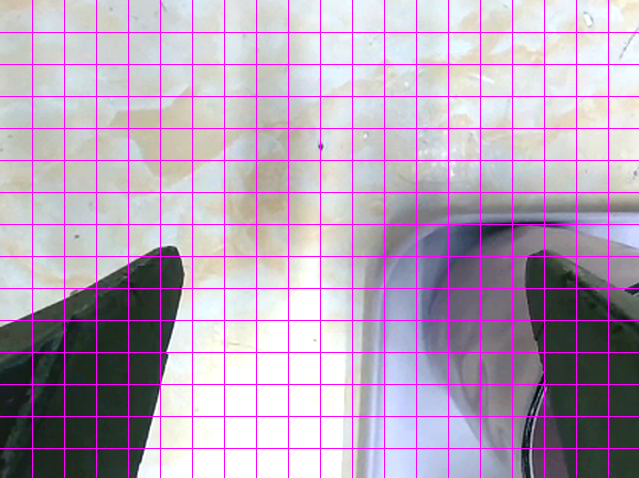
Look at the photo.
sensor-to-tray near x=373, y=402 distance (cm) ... 24.5
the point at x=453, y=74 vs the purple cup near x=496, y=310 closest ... purple cup near x=496, y=310
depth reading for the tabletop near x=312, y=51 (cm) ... 21.1
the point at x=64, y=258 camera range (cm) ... 21.3
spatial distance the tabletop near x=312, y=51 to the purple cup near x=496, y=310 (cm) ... 11.0
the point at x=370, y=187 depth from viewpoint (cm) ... 22.7
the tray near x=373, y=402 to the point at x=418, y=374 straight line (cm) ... 2.1
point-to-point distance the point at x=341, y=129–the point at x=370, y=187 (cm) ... 2.5
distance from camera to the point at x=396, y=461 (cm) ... 25.3
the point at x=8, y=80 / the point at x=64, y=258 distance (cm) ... 6.3
